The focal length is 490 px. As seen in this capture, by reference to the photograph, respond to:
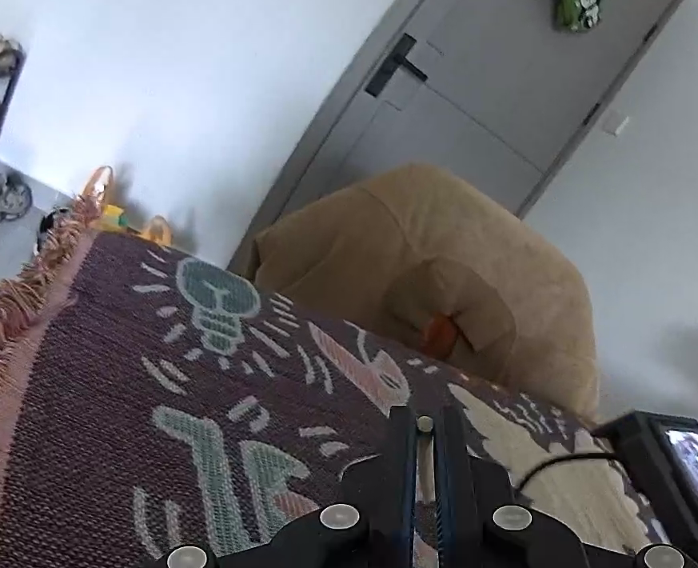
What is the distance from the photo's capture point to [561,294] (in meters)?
0.724

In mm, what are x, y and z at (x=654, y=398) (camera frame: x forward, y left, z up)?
(1033, -752, -289)

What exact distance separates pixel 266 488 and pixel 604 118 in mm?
1827

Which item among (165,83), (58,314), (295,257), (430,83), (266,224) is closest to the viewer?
(58,314)

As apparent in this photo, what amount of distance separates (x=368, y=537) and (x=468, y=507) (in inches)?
0.74

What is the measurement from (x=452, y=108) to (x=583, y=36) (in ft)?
1.887

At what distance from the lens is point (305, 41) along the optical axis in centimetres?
140.1

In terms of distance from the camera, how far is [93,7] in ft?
4.014

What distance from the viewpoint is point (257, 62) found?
1413mm

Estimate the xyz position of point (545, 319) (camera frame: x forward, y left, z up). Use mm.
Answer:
(715, -301, -55)

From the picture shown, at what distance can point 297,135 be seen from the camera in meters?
1.555

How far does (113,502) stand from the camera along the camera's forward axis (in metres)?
0.192

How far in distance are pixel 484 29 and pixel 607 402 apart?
4.041ft

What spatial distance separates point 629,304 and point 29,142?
78.34 inches

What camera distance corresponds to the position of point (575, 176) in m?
1.633

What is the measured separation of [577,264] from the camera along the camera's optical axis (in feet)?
4.789

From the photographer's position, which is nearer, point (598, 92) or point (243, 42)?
point (243, 42)

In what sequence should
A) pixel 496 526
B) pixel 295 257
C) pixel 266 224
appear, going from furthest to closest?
1. pixel 266 224
2. pixel 295 257
3. pixel 496 526

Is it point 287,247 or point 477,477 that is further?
point 287,247

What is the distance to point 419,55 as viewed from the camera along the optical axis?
1466mm

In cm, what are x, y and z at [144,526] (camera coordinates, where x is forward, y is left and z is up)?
(19.1, 9.6, -10.7)

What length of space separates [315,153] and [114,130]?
2.262 feet

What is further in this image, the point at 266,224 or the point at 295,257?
the point at 266,224
